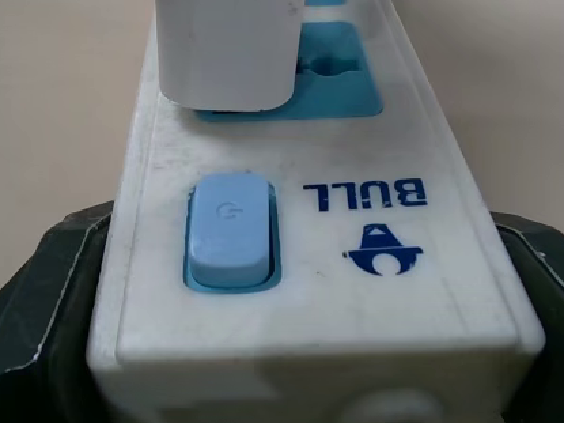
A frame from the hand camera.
Between the point at (336, 419) and the point at (417, 94), the one more in the foreground is the point at (336, 419).
In camera coordinates, the point at (465, 233) has a depth of 74mm.
The point at (511, 374) appears at a camera distance of 69mm.
The picture puts the point at (261, 325) at a depth of 65mm.
Straight-line distance, the point at (465, 233) to the point at (511, 374): 18mm.
The z-distance from the camera to the point at (434, 336) is 65mm.
The distance from the camera to the point at (105, 275) is 69mm.
